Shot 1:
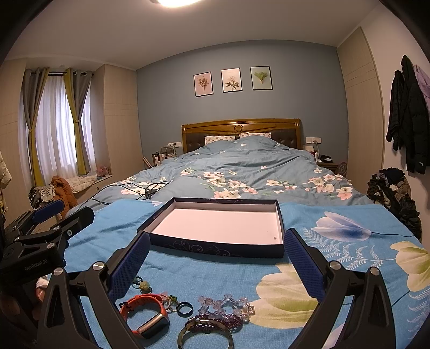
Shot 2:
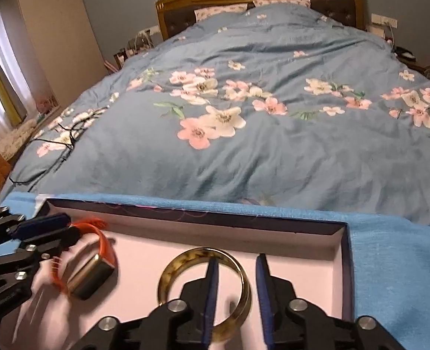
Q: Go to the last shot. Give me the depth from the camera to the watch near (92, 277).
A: I'd estimate 15 cm.
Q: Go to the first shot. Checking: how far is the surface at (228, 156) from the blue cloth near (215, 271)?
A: About 128 cm apart.
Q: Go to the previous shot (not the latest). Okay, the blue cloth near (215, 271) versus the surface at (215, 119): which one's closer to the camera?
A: The blue cloth near (215, 271), by the look of it.
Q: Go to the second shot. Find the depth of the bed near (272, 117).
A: Roughly 45 cm from the viewpoint.
